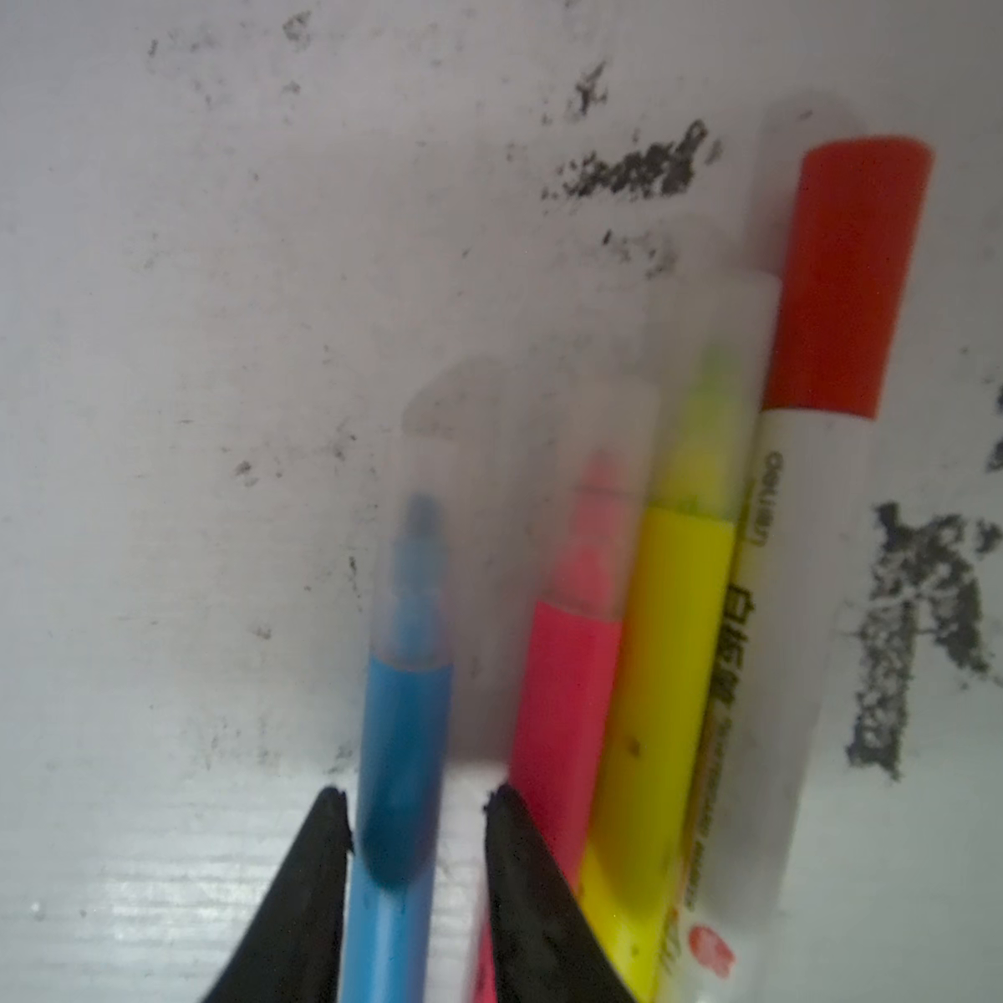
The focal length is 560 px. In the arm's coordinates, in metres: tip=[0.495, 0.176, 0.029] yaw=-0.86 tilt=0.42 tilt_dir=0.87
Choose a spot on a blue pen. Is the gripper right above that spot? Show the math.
Blue pen: at (404, 737)
Spot straight below the gripper: (413, 814)
Gap right in the picture ≈ -0.001 m
Gap up in the picture ≈ 0.011 m
Picture right, in the arm's axes = (cos(yaw), sin(yaw)) = (cos(-0.86), sin(-0.86)) = (0.652, -0.758)
Picture up, in the arm's axes = (-sin(yaw), cos(yaw)) = (0.758, 0.652)
Move = gap right · picture right + gap up · picture up = -0.001 · (0.652, -0.758) + 0.011 · (0.758, 0.652) = (0.008, 0.008) m
Target = tip + move = (0.495, 0.176) + (0.008, 0.008) = (0.503, 0.184) m
Length of the move = √(0.008² + 0.008²) = 0.011 m
Lined up (within 0.02 m)? 0.011 < 0.02, so yes
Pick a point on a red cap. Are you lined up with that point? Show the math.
Red cap: at (852, 277)
Spot straight below the gripper: (413, 814)
Gap right in the picture ≈ 0.067 m
Gap up in the picture ≈ 0.081 m
Picture right, in the arm's axes = (cos(yaw), sin(yaw)) = (cos(-0.86), sin(-0.86)) = (0.652, -0.758)
Picture up, in the arm's axes = (-sin(yaw), cos(yaw)) = (0.758, 0.652)
Move = gap right · picture right + gap up · picture up = 0.067 · (0.652, -0.758) + 0.081 · (0.758, 0.652) = (0.105, 0.002) m
Target = tip + move = (0.495, 0.176) + (0.105, 0.002) = (0.600, 0.178) m
Length of the move = √(0.105² + 0.002²) = 0.105 m
Lined up (within 0.02 m)? 0.105 ≥ 0.02, so no
